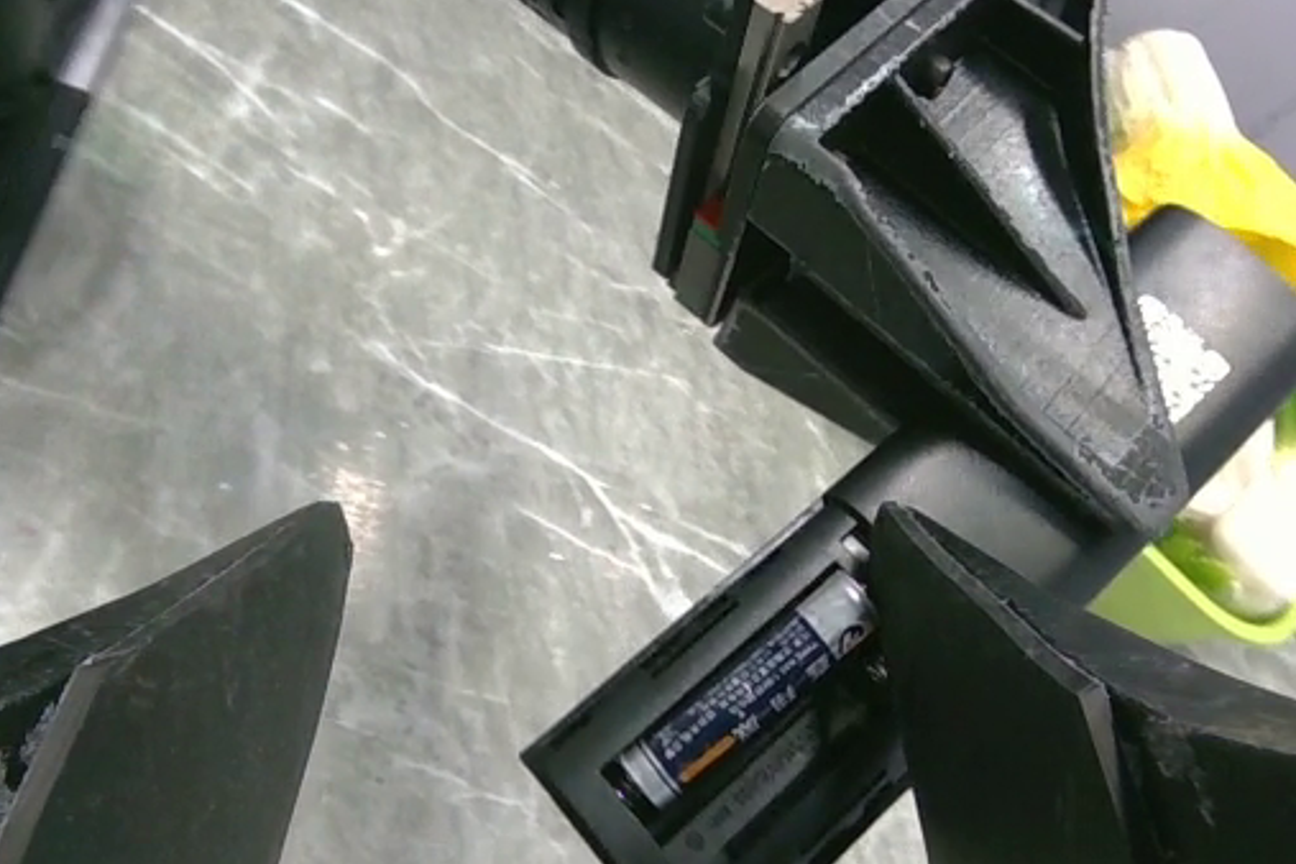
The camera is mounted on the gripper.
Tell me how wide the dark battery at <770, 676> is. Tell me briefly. It measures about 10 millimetres.
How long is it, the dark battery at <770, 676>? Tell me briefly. I'd say 43 millimetres.
